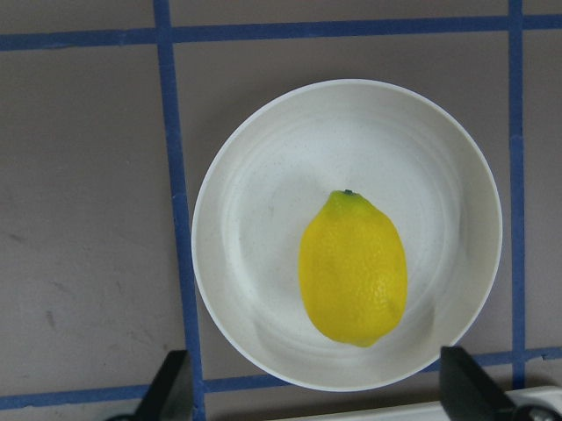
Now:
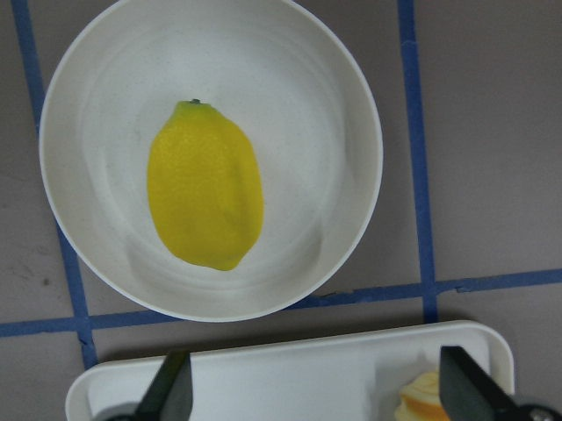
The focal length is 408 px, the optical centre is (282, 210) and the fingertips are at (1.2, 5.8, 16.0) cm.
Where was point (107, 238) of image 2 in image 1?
[237, 307]
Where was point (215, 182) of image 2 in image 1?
[380, 274]
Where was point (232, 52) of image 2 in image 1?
[364, 139]
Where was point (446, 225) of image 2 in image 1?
[537, 299]
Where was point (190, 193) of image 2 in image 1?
[356, 282]
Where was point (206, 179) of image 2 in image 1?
[373, 270]
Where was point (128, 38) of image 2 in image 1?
[276, 124]
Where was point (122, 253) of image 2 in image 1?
[249, 321]
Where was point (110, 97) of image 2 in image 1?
[250, 176]
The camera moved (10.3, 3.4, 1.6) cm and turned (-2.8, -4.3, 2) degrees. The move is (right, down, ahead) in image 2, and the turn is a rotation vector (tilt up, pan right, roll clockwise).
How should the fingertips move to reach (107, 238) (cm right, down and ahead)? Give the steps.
Match in image 1: (237, 307)
Lens distortion: small
Corrected for the turn = (237, 307) rotated by (2.8, 4.3, -2) degrees = (271, 287)
Shift in x = 271 - 107 = 164 px
Pixels from centre = 271 - 282 = -11 px
Depth = (focal length * move right - pixels from centre * move ahead) / shift = (408 * 10.3 - (-11) * 1.6) / 164 = (4202.4 - (-17.6)) / 164 = 4220 / 164 = 25.7 cm
Right of the camera = (x - centre x) * depth / focal length = (107 - 282) * 25.7 / 408 = -11.0 cm
Down from the camera = (y - centre y) * depth / focal length = (238 - 210) * 25.7 / 408 = 1.8 cm
Offset = (right, down, depth) - fingertips = (-11.0, 1.8, 25.7) - (1.2, 5.8, 16.0) = (-12.2, -4.0, 9.7) cm
Between the fingers? no
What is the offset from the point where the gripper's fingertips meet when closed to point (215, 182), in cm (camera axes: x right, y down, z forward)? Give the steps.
Match in image 1: (380, 274)
Lens distortion: small
Corrected for the turn = (380, 274) rotated by (2.8, 4.3, -2) degrees = (414, 251)
Shift in x = 414 - 215 = 199 px
Pixels from centre = 414 - 282 = 132 px
Depth = (focal length * move right - pixels from centre * move ahead) / shift = (408 * 10.3 - 132 * 1.6) / 199 = (4202.4 - 211.2) / 199 = 3991.2 / 199 = 20.1 cm
Right of the camera = (x - centre x) * depth / focal length = (215 - 282) * 20.1 / 408 = -3.3 cm
Down from the camera = (y - centre y) * depth / focal length = (182 - 210) * 20.1 / 408 = -1.4 cm
Offset = (right, down, depth) - fingertips = (-3.3, -1.4, 20.1) - (1.2, 5.8, 16.0) = (-4.5, -7.2, 4.1) cm
Between the fingers? no
